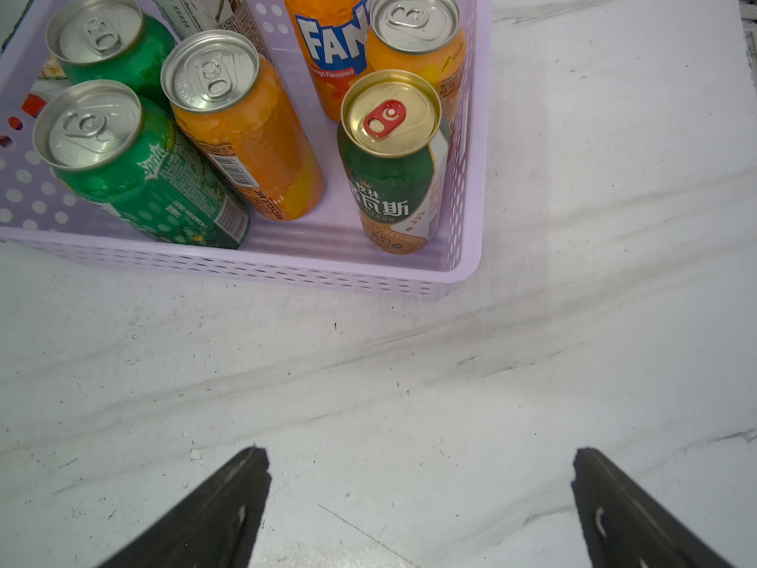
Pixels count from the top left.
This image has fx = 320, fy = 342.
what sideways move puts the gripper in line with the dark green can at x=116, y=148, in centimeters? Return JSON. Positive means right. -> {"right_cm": -16}
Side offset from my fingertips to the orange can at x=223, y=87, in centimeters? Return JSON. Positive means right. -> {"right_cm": -11}
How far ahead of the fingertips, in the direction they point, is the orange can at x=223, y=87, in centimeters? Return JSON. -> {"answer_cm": 14}
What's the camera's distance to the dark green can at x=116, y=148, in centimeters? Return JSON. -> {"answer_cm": 16}
